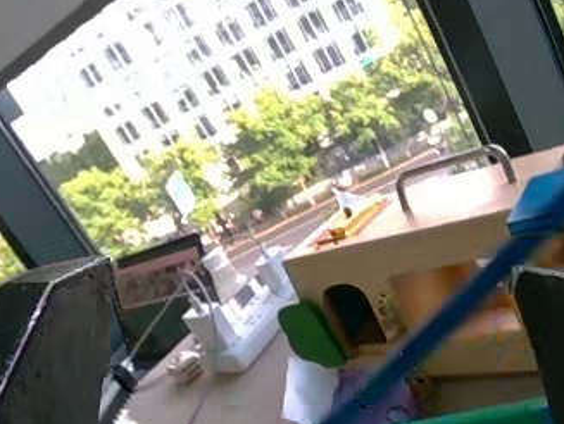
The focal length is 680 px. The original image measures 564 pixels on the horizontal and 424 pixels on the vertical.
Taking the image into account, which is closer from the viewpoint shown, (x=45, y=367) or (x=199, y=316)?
(x=45, y=367)

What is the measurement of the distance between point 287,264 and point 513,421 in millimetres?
273

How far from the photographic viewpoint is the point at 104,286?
10.1 centimetres

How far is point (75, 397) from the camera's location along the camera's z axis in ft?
0.267

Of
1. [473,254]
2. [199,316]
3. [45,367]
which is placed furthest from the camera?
[199,316]

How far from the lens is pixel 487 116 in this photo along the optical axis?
3.184 ft

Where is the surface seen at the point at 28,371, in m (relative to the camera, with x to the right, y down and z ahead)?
(-0.026, 0.016, 0.068)

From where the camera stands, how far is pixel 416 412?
21.63 inches

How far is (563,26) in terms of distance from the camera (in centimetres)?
106.4

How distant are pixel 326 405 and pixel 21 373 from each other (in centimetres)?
51.2

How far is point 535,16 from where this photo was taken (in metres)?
1.002

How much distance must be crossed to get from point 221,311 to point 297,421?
0.316 metres

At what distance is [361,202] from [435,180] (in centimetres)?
8.2

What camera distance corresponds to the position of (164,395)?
0.850 m

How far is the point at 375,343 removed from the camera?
0.617 m

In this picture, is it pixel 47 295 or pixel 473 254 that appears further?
pixel 473 254

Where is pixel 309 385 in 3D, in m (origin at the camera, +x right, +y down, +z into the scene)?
(0.022, 0.140, 0.544)
